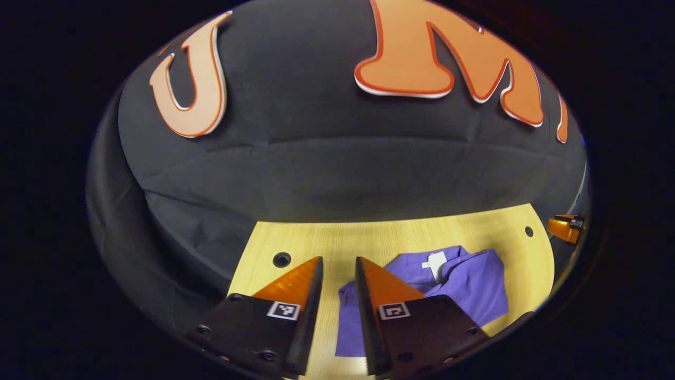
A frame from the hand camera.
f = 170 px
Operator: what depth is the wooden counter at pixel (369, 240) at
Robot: approximately 0.401 m
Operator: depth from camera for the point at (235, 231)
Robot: approximately 0.478 m
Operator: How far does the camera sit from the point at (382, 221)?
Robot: approximately 0.427 m
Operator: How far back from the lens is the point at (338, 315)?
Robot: approximately 0.280 m
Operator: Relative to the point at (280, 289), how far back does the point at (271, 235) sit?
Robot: approximately 0.365 m
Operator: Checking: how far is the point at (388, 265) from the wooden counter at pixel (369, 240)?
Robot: approximately 0.091 m
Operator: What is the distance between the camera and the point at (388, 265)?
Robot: approximately 0.333 m
